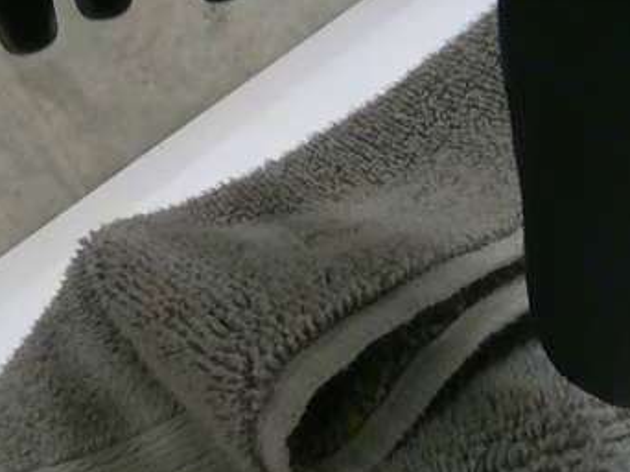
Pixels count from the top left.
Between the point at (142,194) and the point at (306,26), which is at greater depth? point at (306,26)
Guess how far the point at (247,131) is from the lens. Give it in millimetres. 536
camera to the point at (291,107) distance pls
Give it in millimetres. 528
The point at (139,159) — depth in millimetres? 657
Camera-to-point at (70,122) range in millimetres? 629
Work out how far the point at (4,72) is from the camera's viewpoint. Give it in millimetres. 592
